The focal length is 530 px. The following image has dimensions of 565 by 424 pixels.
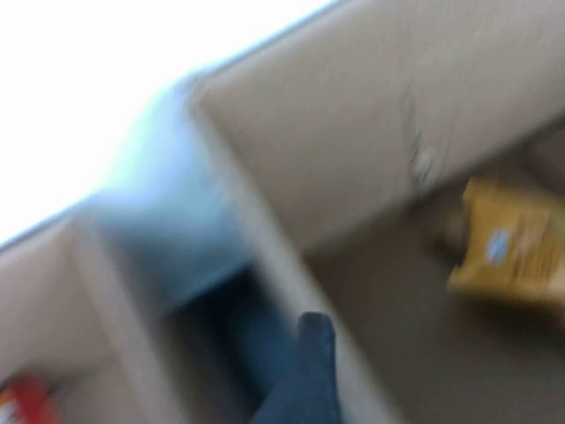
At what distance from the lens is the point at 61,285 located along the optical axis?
231 millimetres

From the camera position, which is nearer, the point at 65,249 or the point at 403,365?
the point at 65,249

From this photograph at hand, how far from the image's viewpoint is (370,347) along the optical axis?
0.316m

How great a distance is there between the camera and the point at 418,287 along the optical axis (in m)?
0.327

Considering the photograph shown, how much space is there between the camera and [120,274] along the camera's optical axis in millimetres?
226

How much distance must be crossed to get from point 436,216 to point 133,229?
19.3cm

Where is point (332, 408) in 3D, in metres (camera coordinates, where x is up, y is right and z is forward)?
(-0.027, 0.008, 0.076)

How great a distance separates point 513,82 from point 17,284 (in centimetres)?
25.1

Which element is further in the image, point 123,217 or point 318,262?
point 318,262

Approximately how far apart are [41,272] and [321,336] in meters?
0.160

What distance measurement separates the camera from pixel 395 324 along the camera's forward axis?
0.320 metres

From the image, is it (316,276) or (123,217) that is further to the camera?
(316,276)

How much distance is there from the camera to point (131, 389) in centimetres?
31.5

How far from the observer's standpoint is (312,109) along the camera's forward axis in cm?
21.7

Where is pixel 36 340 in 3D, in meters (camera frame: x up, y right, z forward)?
(-0.058, -0.116, 0.256)

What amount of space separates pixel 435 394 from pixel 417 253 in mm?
85

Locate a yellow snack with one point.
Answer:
(512, 247)

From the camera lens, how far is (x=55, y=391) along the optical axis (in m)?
0.312
